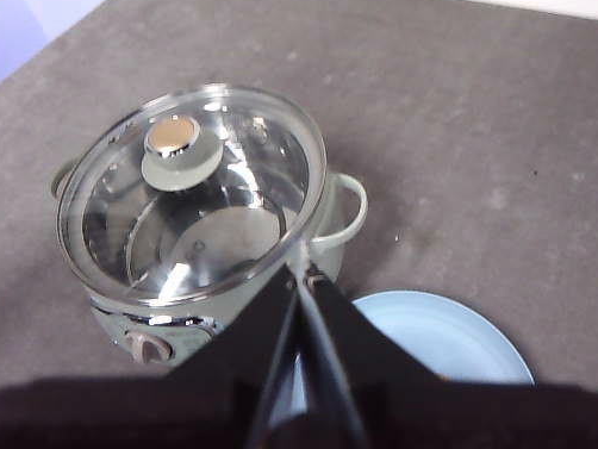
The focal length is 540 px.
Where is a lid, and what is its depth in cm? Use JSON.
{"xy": [173, 205], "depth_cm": 57.5}
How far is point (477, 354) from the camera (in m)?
0.46
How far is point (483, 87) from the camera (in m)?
0.67
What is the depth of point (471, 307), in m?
0.49
